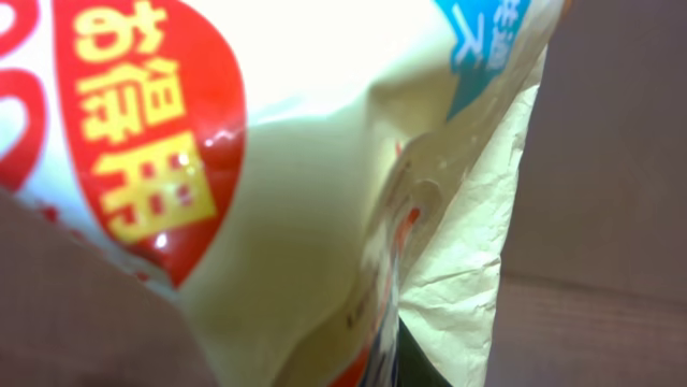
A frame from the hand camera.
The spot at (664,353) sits 28.7cm from the camera.
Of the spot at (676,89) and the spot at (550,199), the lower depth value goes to the spot at (676,89).
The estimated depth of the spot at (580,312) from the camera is 31.0cm.
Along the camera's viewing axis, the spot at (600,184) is 25.6cm out.
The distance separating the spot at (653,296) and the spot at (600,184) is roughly 15.2cm.
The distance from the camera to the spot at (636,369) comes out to 27.9cm.
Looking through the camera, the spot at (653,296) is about 31.8cm away.
